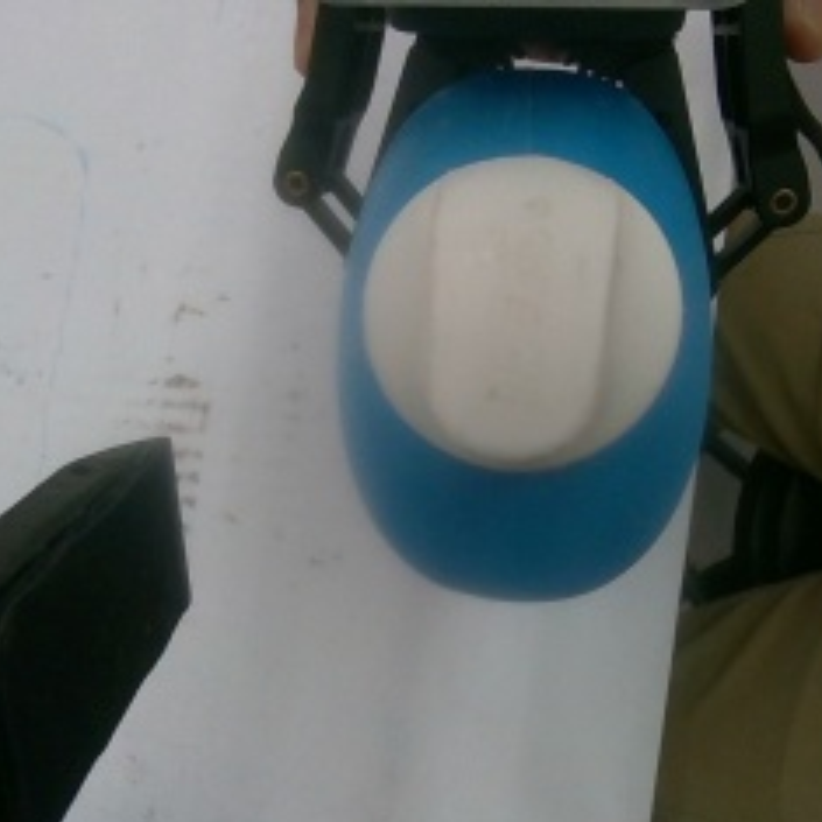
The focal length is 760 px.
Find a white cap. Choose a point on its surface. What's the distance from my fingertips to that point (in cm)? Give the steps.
Where the fingertips would meet: pixel (506, 471), depth ≈ 11.4 cm
White cap: pixel (526, 292), depth ≈ 7.9 cm
Ahead = object depth - fingertip depth = 7.9 - 11.4 = -3.5 cm
Right of the fingertips ≈ -0.1 cm
Down from the fingertips ≈ -2.1 cm
Distance = √(ahead² + right² + down²) = √((-3.5)² + (-0.1)² + (-2.1)²) = 4.1 cm
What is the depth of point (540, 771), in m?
0.34
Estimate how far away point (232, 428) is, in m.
0.35
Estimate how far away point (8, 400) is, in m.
0.36
